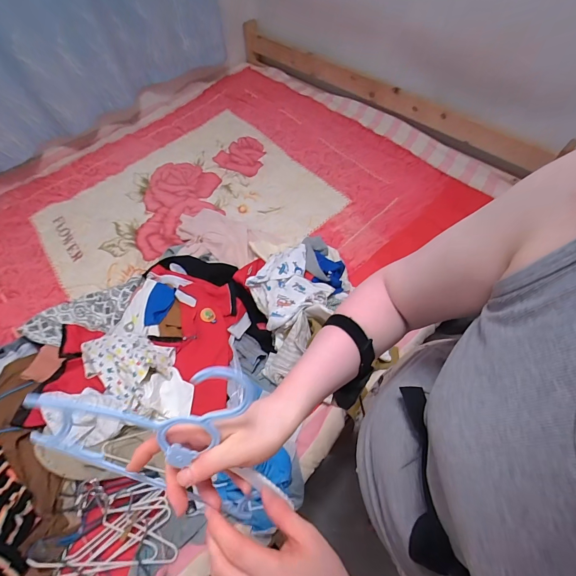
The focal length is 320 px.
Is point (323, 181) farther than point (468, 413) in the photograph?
Yes

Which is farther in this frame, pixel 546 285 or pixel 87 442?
pixel 87 442

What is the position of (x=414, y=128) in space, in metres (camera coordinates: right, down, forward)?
(0.562, -0.711, 1.432)

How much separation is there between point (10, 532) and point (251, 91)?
2000mm

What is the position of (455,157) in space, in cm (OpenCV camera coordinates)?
(70.7, -55.1, 135.6)

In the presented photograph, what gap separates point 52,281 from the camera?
1.236 metres

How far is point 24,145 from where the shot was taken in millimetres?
1412

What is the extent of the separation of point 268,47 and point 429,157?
113.4 centimetres

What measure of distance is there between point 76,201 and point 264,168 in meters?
0.842

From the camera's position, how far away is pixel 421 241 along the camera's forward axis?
121.3cm

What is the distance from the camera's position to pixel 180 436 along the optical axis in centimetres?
29.3

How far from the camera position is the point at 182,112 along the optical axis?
172.6 cm

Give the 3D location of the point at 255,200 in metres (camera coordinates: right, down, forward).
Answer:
(-0.143, -0.382, 1.409)

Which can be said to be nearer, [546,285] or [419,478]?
[546,285]

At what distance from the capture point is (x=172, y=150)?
155.4 centimetres

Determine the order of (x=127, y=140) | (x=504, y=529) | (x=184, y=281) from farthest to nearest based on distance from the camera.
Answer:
(x=127, y=140) → (x=184, y=281) → (x=504, y=529)

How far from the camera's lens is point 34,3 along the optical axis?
3.795 ft

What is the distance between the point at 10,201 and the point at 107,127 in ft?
1.852

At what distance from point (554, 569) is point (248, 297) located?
94.8 cm

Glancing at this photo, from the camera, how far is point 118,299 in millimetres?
1084

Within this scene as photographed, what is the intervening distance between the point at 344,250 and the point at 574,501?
1.089m

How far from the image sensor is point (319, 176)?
4.705 feet

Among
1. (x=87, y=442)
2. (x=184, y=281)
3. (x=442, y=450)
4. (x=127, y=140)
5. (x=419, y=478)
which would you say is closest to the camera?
(x=442, y=450)
